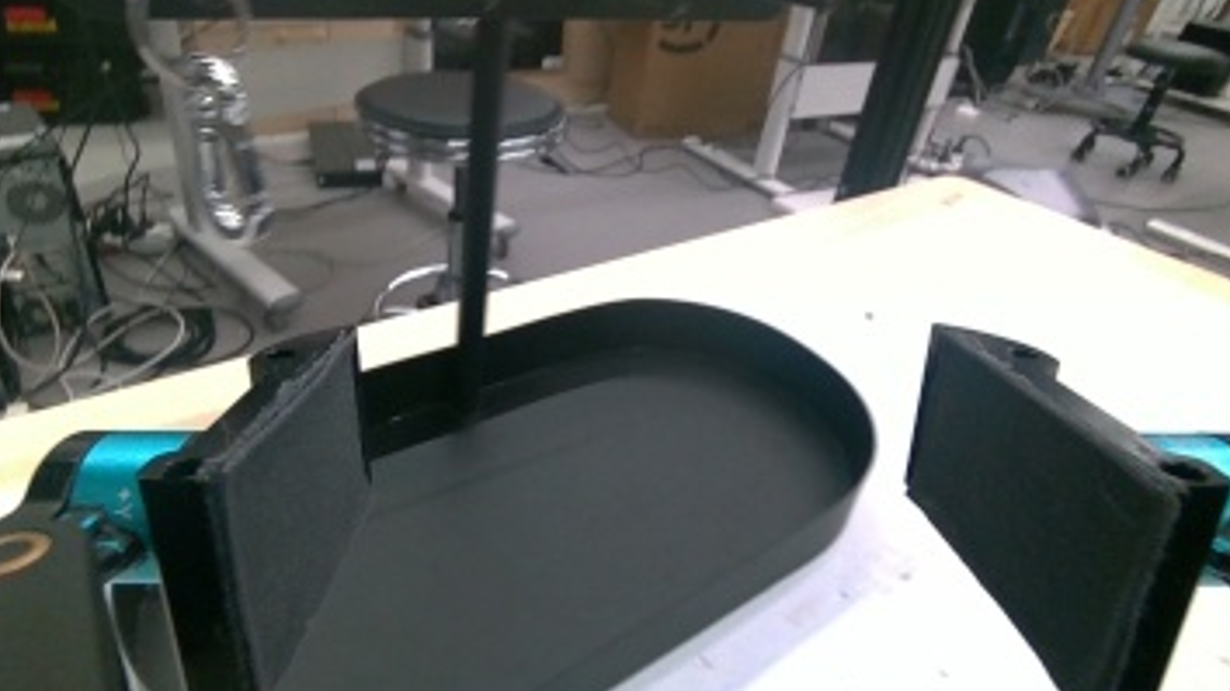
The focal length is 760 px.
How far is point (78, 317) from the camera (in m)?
1.386
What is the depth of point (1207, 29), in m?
3.687
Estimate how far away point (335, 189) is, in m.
2.044
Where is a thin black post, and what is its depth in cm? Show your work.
Location: (894, 112)
Opposite edges: (878, 64), (934, 83)
Size in pixels = sqrt((934 - 878)^2 + (83 - 64)^2) = 59 px
Actual size: about 10.6 cm
Distance = focal length * actual size / size in pixels = 760 * 10.6 / 59 = 136.5 cm
